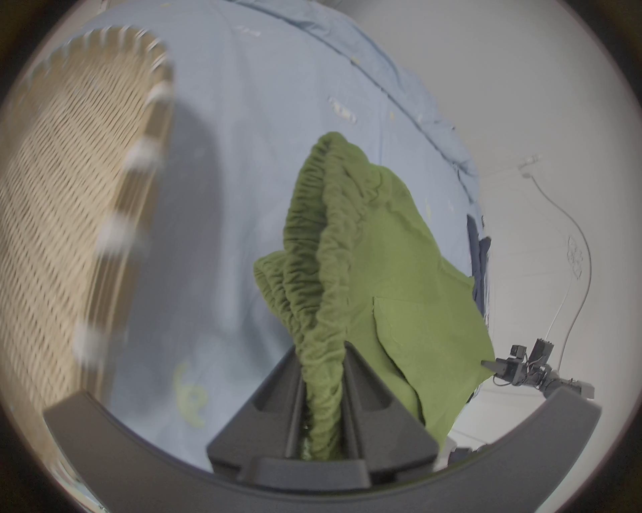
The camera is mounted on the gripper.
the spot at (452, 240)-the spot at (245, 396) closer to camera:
the spot at (245, 396)
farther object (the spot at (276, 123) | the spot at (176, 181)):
the spot at (276, 123)
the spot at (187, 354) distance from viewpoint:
80 mm
